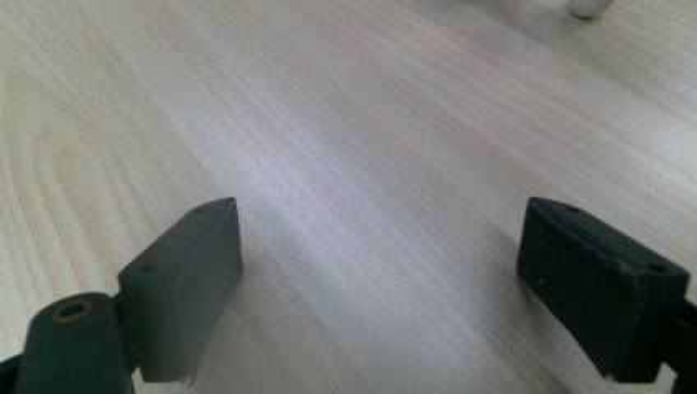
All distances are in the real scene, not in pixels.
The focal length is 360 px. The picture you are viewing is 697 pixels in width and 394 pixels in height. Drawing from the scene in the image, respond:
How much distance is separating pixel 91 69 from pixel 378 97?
0.380 ft

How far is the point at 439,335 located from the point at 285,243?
50 millimetres

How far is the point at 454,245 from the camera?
106mm

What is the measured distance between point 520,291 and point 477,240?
18 mm

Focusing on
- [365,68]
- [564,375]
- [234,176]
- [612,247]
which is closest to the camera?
[612,247]

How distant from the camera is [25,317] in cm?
9.6

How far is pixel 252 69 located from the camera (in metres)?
0.14

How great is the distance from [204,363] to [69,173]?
0.08m

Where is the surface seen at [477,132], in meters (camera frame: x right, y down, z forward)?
(0.046, -0.023, 0.126)

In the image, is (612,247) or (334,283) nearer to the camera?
(612,247)

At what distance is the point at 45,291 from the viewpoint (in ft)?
0.33

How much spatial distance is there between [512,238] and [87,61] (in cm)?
17.4

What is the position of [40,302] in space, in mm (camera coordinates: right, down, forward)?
(-85, 30, 98)

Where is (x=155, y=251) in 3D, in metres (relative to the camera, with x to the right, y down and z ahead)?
(-0.036, 0.010, 0.066)

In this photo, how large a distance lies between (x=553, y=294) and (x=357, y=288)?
0.158 ft

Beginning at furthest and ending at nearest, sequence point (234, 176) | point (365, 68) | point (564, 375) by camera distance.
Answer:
point (365, 68)
point (234, 176)
point (564, 375)

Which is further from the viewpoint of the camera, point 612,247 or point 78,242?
point 78,242

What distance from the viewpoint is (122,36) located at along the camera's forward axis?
0.498ft

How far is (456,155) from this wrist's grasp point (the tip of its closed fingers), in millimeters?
36

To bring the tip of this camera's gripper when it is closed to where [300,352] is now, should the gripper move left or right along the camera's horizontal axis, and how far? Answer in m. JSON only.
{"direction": "left", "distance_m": 0.021}

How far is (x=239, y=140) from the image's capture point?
0.411 feet

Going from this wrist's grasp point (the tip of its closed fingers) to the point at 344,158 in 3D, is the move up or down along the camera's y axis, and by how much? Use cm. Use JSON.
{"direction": "up", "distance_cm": 1.9}

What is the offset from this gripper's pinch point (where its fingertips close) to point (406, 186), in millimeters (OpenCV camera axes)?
(10, -10, 4)

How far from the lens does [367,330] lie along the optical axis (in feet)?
0.31

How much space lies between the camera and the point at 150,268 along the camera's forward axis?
0.06 metres

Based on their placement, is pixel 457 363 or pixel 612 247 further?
pixel 457 363

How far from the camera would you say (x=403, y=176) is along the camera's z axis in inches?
4.64
